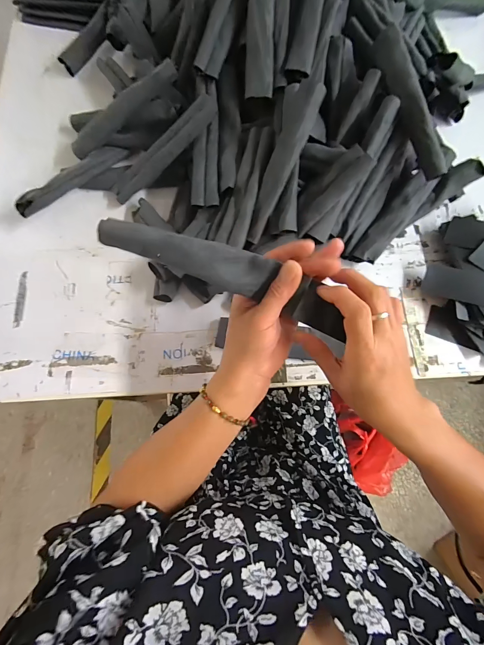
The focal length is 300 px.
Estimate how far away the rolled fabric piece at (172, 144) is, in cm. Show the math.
Endpoints: (214, 101), (117, 201)
Physical size ≈ 19.4 cm
Size in pixels = √((214 - 117)² + (201 - 101)²) = 139 px
Depth = focal length × physical size / size in pixels = 300 × 19.4 / 139 = 41.9 cm
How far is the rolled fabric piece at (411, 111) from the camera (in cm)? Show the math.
Endpoints: (381, 30), (437, 177)
Physical size ≈ 19.0 cm
Size in pixels = √((437 - 381)² + (177 - 30)²) = 157 px
Depth = focal length × physical size / size in pixels = 300 × 19.0 / 157 = 36.3 cm
